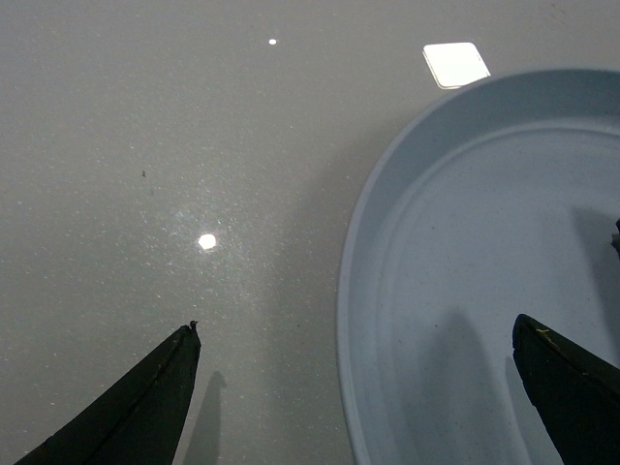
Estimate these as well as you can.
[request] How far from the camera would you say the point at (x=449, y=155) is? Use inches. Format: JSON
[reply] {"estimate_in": 5.6}
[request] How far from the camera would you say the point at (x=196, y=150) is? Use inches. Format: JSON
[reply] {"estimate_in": 5.8}
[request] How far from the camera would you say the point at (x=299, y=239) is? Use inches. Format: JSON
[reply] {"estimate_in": 5.2}
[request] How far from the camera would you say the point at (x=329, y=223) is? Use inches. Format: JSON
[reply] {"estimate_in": 5.4}
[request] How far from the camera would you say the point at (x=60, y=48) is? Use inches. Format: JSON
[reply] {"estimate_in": 6.6}
